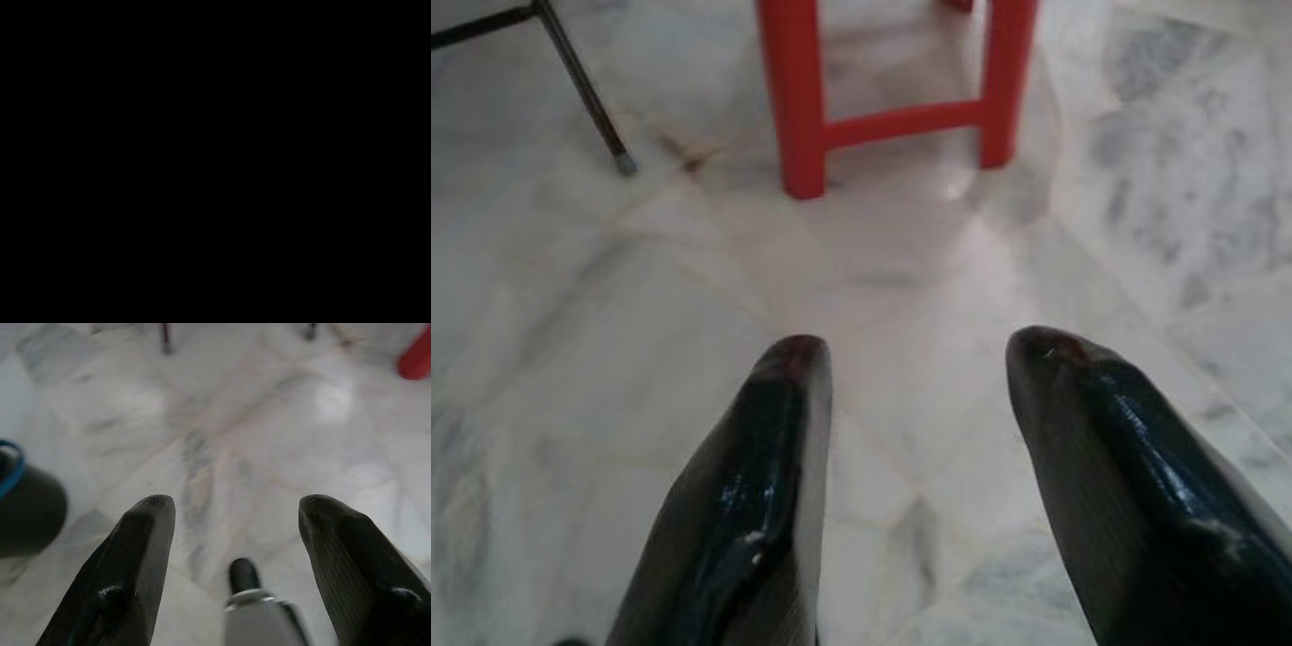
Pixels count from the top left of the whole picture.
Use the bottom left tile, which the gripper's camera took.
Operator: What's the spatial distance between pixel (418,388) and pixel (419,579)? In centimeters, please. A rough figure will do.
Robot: Somewhere around 98 centimeters.
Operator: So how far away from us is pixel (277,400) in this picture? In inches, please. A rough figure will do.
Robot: Roughly 31 inches.
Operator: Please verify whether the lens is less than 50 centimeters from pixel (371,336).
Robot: no
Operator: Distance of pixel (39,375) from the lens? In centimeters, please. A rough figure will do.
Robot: Looks like 86 centimeters.
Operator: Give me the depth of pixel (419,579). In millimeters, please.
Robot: Pixel (419,579) sits about 57 millimeters away.
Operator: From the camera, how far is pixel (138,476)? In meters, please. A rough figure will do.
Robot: 0.75 meters from the camera.
